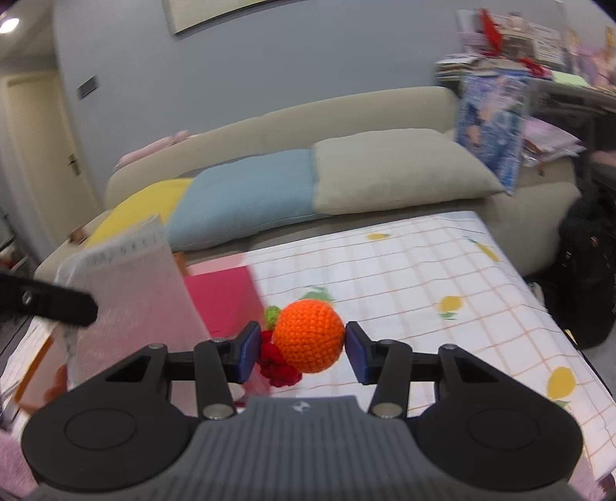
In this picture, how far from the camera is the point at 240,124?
122.0 cm, roughly.
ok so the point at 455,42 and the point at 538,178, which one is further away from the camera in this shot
Looks like the point at 455,42.
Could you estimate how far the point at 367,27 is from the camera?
I'd say 105.0 cm.
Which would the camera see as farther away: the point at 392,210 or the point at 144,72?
The point at 144,72 is further away.
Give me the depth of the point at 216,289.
29.8 cm, roughly.
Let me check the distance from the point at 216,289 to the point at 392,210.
approx 46.7 cm
